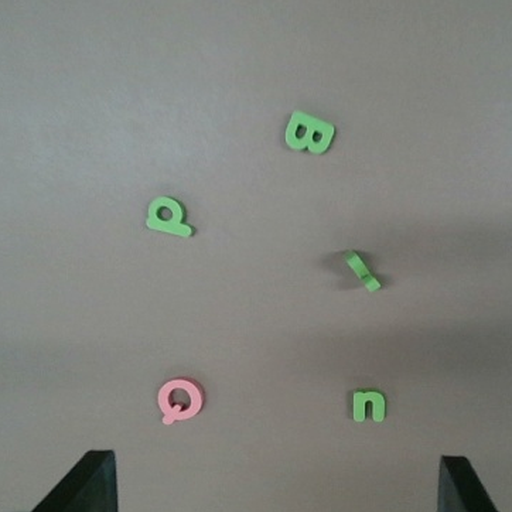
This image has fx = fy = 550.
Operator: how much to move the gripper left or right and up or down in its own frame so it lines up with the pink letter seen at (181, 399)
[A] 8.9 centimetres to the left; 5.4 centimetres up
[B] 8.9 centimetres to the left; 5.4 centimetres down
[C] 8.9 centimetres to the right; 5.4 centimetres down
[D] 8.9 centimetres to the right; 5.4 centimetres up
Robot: B
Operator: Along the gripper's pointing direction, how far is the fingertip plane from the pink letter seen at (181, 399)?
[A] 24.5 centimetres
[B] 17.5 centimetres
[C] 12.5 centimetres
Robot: A
